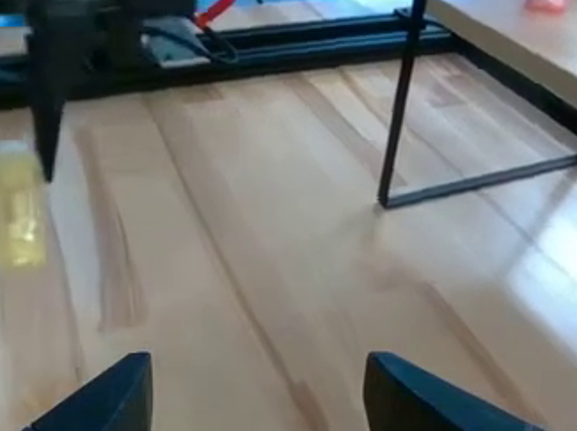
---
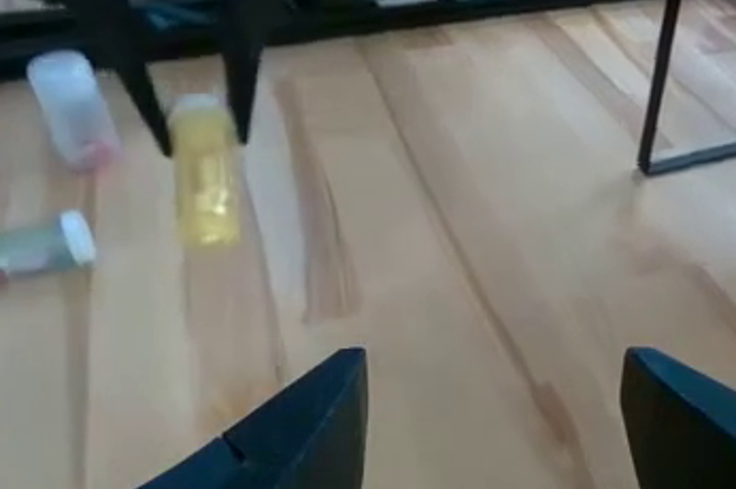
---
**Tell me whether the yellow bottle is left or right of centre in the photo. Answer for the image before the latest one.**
Left

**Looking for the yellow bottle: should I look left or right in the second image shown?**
Left

